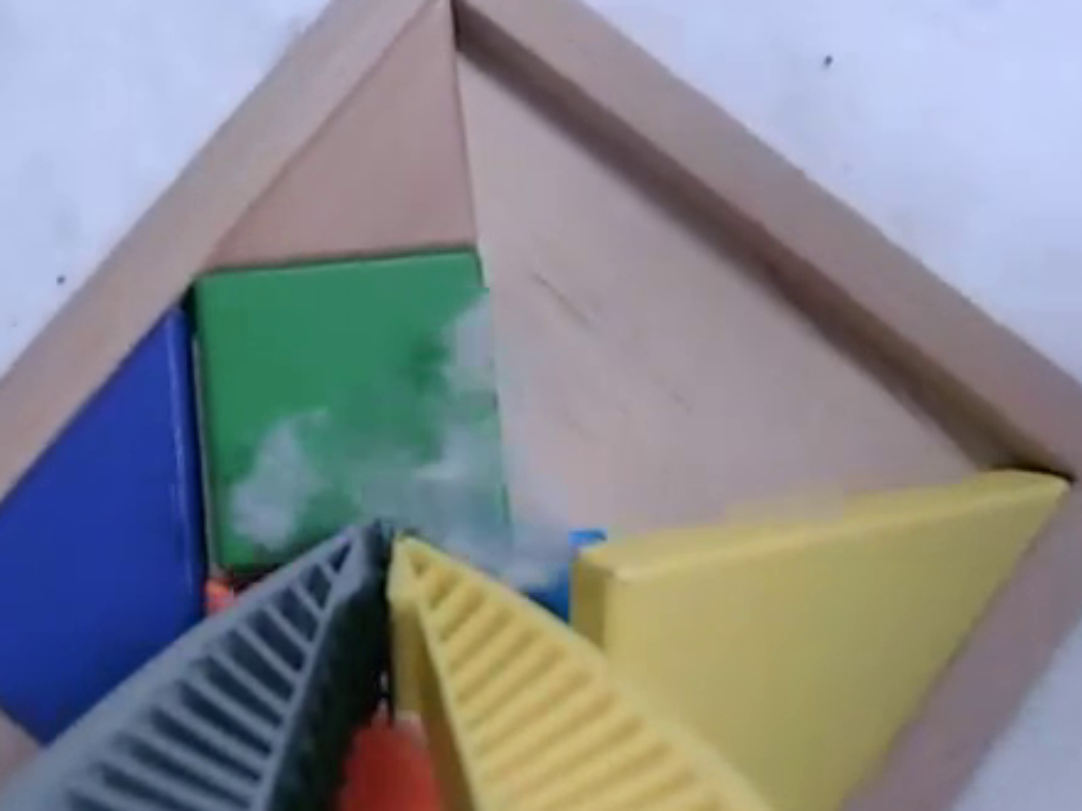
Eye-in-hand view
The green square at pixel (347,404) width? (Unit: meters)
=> 0.034 meters.
